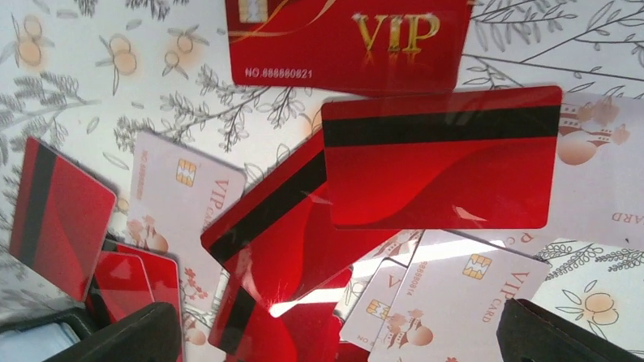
left or right to line up w/ the red credit card at (440,157)?
a: right
b: left
-> a
how far till the fingertips are even with the red credit card at (440,157)
a: 3 cm
b: 6 cm
-> b
Wrist camera view: which way, up or down, to aim the gripper at the red credit card at (440,157)?
a: down
b: up
-> b
